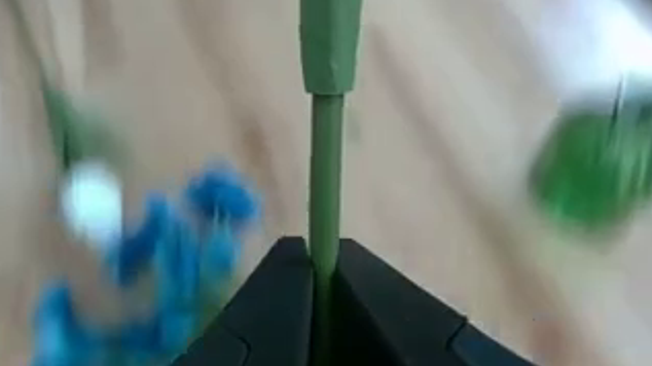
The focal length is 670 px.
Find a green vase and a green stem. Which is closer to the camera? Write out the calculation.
Green vase: at (605, 165), depth ~ 35.2 cm
Green stem: at (326, 103), depth ~ 9.7 cm
Compare the depths: 9.7 < 35.2
Closer to the camera: green stem
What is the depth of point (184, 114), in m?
0.432
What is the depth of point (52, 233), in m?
0.380
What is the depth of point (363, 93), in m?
0.447
